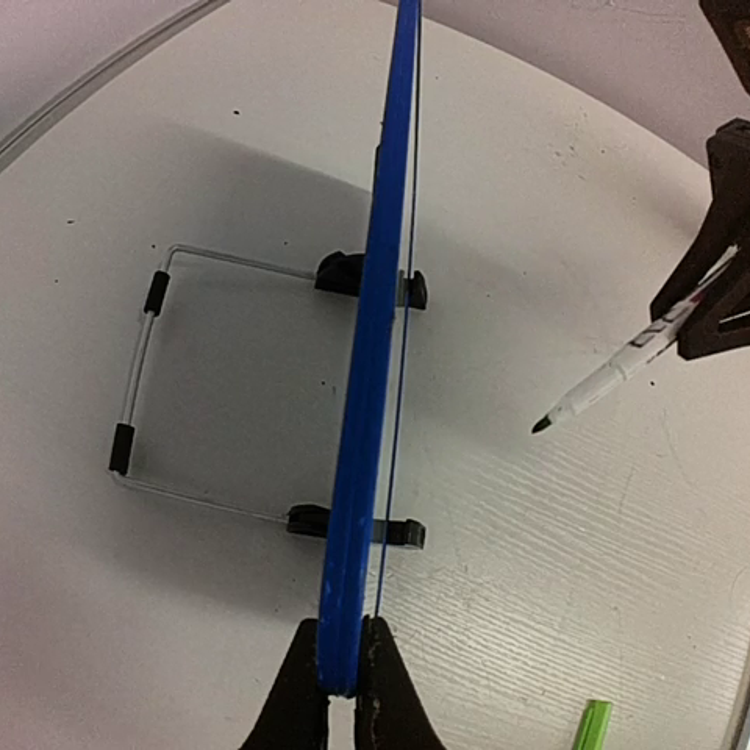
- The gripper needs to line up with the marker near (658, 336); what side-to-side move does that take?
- The side-to-side move that centers the gripper on the marker near (658, 336) is 10.5 cm right.
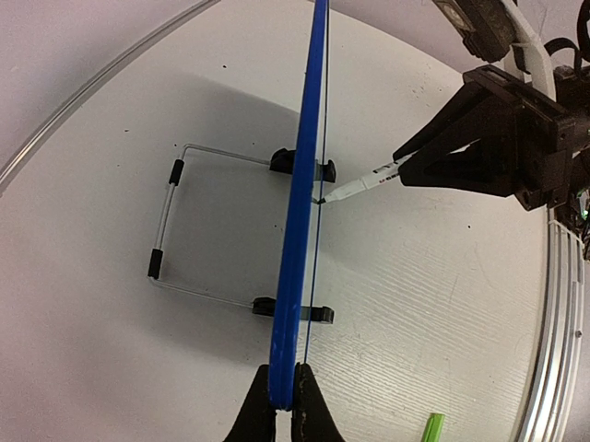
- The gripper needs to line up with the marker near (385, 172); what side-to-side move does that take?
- The side-to-side move that centers the gripper on the marker near (385, 172) is 6.3 cm right.
